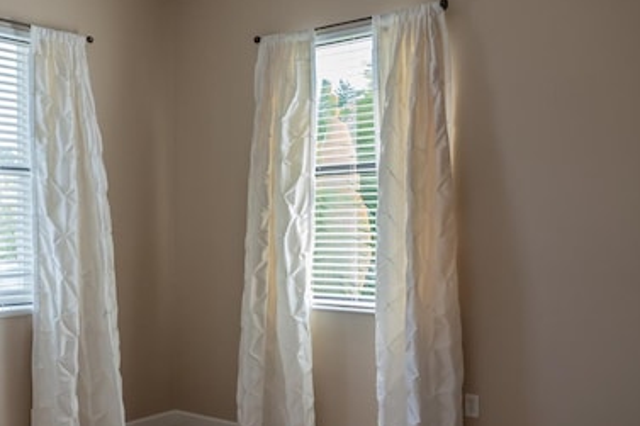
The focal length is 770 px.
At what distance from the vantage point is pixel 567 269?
134 inches

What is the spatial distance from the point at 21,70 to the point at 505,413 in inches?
115

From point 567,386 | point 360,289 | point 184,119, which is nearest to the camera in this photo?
point 567,386

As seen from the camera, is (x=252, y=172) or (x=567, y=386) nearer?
(x=567, y=386)

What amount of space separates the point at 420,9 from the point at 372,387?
1.89 meters

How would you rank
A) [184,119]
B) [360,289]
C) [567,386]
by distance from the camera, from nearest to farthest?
[567,386] → [360,289] → [184,119]

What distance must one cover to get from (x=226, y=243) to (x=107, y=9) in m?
1.52

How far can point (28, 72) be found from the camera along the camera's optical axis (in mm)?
3976

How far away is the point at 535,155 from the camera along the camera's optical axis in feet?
11.4

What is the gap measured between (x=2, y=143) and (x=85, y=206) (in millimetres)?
531

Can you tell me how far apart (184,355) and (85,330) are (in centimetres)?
80

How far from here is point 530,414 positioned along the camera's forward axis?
3.46 m

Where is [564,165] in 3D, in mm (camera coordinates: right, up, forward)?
(1055, 204, 3411)

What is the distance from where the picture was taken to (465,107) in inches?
144

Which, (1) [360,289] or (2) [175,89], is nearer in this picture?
(1) [360,289]

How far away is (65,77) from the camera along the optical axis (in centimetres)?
404

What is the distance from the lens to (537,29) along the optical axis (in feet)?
11.4

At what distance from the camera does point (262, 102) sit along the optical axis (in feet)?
14.0

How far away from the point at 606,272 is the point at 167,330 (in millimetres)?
2644

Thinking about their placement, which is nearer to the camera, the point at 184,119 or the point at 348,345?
the point at 348,345

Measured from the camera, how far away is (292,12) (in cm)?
429

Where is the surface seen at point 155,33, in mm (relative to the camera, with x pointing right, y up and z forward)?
(-1015, 1106, 4764)

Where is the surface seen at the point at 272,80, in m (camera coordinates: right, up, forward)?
(-0.26, 0.72, 4.26)
